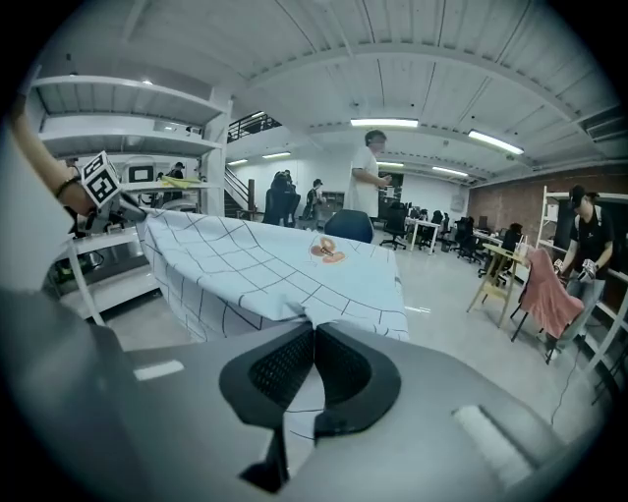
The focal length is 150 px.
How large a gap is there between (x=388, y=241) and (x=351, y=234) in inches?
106.72

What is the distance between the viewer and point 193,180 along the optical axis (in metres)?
1.064

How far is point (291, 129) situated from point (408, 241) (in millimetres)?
4277

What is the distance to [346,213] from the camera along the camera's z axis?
51.97 inches

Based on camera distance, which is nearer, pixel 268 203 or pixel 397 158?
pixel 268 203

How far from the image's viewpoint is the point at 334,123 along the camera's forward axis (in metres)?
2.832

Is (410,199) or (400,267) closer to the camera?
(400,267)

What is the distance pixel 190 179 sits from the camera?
3.442 feet

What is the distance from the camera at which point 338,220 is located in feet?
4.338

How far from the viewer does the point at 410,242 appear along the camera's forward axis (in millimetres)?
3876

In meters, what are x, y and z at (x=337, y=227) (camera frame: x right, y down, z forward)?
(0.212, -0.213, 1.313)

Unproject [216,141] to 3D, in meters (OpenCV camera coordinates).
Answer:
(-1.102, -1.230, 1.275)

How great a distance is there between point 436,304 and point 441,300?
0.496 feet

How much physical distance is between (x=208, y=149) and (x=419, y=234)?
4.822 metres

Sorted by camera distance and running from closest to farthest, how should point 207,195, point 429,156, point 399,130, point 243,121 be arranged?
1. point 207,195
2. point 399,130
3. point 429,156
4. point 243,121

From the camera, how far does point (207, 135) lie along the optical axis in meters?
1.356

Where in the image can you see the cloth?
(263, 264)

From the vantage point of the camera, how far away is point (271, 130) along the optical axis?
3405 mm
